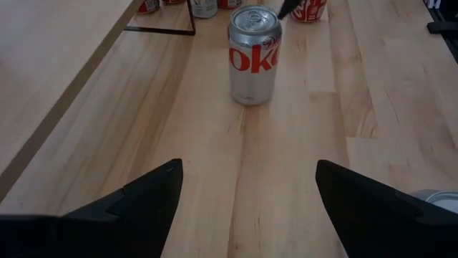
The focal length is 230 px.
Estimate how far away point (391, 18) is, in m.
0.447
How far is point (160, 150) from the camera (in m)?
0.312
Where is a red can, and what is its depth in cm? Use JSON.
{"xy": [308, 13], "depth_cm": 42.9}
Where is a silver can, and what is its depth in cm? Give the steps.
Location: (255, 26)
Edge pixels: (229, 55), (278, 55)
Span in the image = 278 - 229 = 49 px
Real span ≈ 5.9 cm
Depth = focal length * real span / span in the image = 230 * 5.9 / 49 = 27.7 cm
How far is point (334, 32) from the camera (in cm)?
43.0
